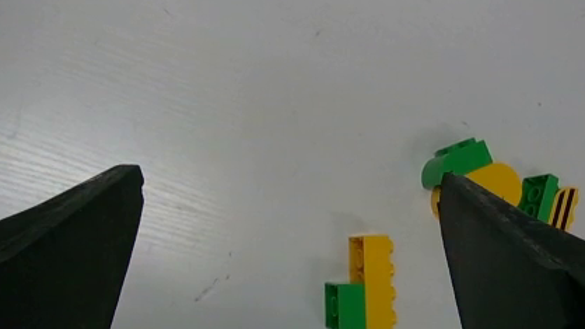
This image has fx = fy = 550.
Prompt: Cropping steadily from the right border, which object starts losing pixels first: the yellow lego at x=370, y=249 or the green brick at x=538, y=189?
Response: the green brick

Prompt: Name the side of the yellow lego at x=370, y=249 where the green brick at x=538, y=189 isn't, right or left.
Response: left

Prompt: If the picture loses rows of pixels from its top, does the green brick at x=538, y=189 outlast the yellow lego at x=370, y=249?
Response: no

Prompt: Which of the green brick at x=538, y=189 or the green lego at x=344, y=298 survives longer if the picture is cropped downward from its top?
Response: the green lego

